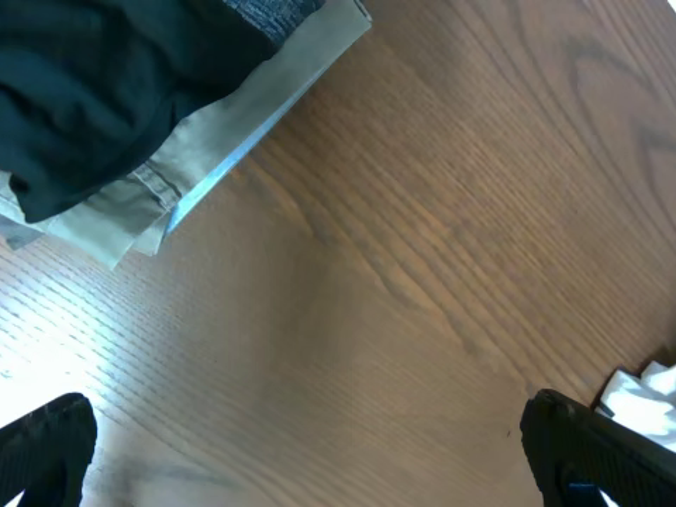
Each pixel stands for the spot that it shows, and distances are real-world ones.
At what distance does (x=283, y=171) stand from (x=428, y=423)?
0.239 meters

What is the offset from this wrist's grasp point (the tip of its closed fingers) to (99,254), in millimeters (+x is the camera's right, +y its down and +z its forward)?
(-112, -34, 124)

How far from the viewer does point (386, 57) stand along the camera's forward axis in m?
0.332

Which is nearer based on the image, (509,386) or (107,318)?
(107,318)

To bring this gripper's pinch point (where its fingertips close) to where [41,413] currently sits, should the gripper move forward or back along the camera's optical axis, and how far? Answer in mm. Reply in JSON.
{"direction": "back", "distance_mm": 18}

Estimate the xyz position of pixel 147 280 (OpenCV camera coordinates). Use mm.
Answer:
(-126, 18, 294)

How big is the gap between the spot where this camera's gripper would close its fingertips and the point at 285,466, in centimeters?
28.4

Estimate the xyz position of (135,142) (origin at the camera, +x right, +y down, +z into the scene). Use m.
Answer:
(-0.100, -0.055, 0.219)

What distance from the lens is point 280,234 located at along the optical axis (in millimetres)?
321

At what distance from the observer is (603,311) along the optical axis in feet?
1.430

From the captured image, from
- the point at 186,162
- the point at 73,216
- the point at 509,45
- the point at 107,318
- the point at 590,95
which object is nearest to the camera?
the point at 73,216

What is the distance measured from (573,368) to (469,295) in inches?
5.51

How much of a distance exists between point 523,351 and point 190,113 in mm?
335

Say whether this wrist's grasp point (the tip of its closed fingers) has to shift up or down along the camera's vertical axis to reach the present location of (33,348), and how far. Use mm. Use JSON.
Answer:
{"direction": "down", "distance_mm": 26}

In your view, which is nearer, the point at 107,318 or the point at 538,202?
the point at 107,318

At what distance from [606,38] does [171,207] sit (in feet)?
1.260

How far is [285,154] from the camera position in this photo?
0.315 meters

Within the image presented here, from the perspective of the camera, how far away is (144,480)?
31.0 cm

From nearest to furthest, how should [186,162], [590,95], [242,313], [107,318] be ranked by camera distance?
[186,162]
[107,318]
[242,313]
[590,95]

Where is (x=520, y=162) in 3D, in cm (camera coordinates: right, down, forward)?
(14.9, -7.5, 38.3)

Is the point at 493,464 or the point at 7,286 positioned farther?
the point at 493,464

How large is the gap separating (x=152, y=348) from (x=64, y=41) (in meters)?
0.190

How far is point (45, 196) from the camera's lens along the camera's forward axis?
195 millimetres

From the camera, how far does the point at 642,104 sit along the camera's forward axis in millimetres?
419

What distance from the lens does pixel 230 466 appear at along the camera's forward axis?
33.1 cm

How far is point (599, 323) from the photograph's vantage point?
1.431 feet

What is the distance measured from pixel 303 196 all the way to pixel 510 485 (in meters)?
0.327
